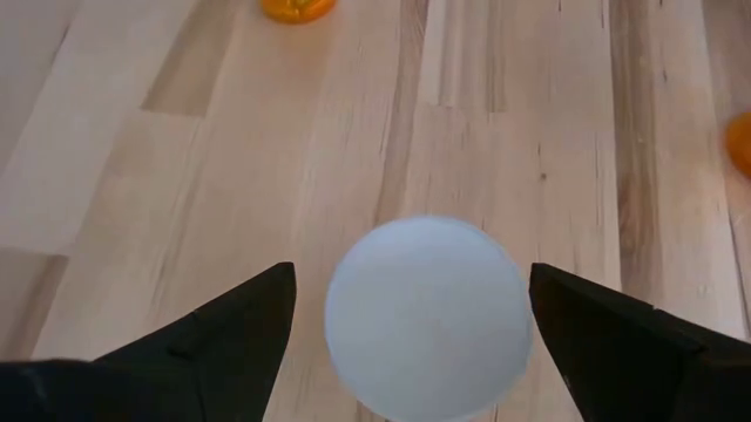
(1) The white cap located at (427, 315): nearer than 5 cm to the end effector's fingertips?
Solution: Yes.
